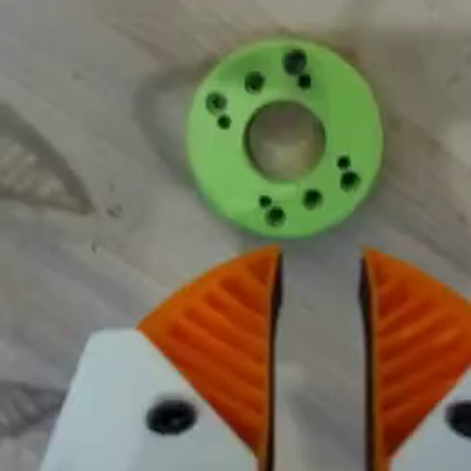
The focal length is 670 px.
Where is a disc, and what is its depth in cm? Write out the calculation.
Location: (285, 139)
Edges: (284, 39), (284, 236)
Apparent span = 236 - 39 = 197 px
Actual span ≈ 8.8 cm
Depth = focal length · actual span / apparent span = 670 · 8.8 / 197 = 29.9 cm
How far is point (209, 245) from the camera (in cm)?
33.3
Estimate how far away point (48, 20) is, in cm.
30.5
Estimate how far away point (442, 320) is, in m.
0.169
